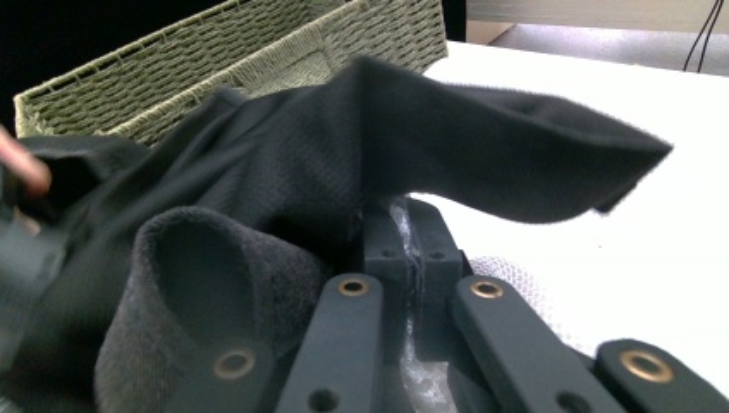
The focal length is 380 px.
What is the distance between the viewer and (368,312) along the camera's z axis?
6.4cm

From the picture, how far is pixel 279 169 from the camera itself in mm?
83

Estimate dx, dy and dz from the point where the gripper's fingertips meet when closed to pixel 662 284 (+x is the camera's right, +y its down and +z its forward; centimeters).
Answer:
(14.3, 3.3, 7.5)

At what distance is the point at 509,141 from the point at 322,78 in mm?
274

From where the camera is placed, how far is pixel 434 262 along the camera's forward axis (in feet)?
0.256

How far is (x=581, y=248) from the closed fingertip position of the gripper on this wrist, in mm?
157

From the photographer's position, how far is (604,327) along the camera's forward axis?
7.11 inches

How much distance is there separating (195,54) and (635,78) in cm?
48.4

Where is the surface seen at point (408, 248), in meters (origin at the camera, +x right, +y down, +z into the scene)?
(0.010, 0.010, 0.087)

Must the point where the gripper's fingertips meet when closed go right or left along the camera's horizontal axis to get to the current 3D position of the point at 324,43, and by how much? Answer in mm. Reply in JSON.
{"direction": "left", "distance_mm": 43}

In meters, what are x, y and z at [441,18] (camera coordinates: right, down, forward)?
(0.080, -0.195, 0.387)

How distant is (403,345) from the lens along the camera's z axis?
0.085 meters

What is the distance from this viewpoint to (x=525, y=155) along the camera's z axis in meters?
0.082

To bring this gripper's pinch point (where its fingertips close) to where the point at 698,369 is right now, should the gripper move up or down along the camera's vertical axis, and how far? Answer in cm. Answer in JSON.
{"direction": "down", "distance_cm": 6.3}

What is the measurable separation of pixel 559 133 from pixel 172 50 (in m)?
0.507

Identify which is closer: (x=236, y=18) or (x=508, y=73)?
(x=508, y=73)

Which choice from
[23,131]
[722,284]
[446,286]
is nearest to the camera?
[446,286]

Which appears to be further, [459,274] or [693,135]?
[693,135]

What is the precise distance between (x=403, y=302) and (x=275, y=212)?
3.4 centimetres

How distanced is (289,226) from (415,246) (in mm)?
29

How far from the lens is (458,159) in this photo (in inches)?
3.43

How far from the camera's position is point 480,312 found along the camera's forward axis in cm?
6.4

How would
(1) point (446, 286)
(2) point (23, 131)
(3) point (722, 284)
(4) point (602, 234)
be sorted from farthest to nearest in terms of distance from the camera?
(2) point (23, 131) > (4) point (602, 234) > (3) point (722, 284) > (1) point (446, 286)

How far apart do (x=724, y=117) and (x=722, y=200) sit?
8.0 centimetres

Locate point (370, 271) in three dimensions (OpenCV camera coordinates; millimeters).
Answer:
(1, 14, 79)

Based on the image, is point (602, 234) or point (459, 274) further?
point (602, 234)

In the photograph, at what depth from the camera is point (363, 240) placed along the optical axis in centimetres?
8.7
